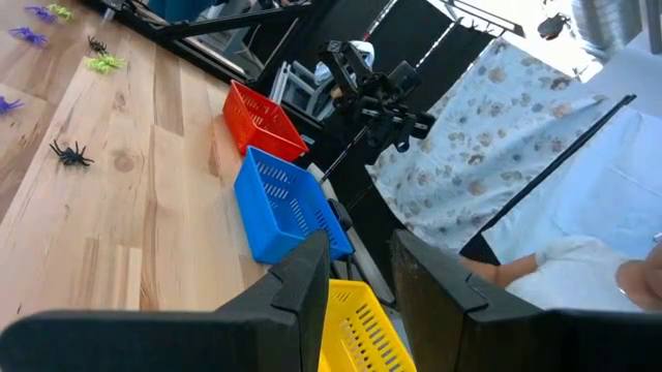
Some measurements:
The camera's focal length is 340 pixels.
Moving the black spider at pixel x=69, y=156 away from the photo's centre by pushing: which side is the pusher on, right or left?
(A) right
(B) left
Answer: A
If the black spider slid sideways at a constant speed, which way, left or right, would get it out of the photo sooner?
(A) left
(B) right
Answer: A
